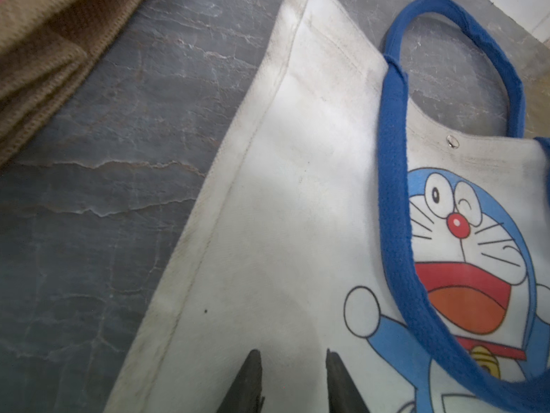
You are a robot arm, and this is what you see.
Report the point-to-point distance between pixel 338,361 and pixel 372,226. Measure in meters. Roughly 0.063 metres.
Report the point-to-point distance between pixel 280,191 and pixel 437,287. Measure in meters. Roughly 0.097 metres.
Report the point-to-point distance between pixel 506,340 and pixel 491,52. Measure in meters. Roughly 0.243 metres.
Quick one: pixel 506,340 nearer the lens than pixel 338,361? No.
